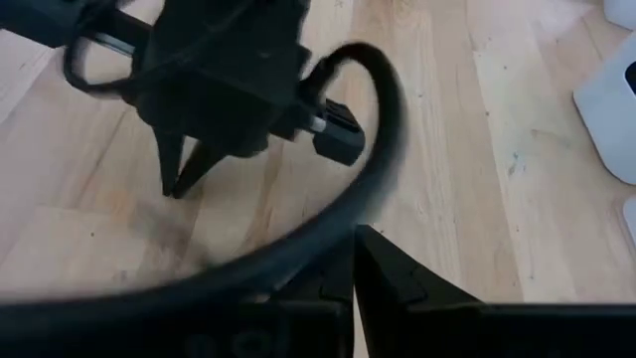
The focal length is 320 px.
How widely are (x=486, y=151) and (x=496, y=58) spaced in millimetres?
141

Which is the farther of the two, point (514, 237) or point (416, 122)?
point (416, 122)

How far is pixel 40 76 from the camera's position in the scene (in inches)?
9.16

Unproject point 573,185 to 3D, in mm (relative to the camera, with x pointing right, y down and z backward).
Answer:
(226, 5, -284)

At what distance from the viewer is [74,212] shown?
0.19m

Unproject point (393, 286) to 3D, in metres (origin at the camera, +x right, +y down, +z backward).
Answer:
(0.015, 0.021, -0.064)

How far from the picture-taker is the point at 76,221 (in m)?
0.19

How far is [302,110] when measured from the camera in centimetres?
16.6

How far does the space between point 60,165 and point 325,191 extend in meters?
0.17

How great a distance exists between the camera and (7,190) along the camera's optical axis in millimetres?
189

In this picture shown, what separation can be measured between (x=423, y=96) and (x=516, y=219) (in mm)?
133

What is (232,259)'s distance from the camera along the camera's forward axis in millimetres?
195

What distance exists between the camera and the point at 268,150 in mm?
240

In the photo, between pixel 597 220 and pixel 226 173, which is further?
pixel 597 220

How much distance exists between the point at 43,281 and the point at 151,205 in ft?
0.21

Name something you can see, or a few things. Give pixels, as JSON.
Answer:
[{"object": "black cable", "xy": [368, 189]}]

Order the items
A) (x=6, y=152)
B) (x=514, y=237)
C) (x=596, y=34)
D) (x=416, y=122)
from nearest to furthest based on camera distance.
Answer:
(x=6, y=152) < (x=514, y=237) < (x=416, y=122) < (x=596, y=34)

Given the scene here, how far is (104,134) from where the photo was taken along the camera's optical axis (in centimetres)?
22.0
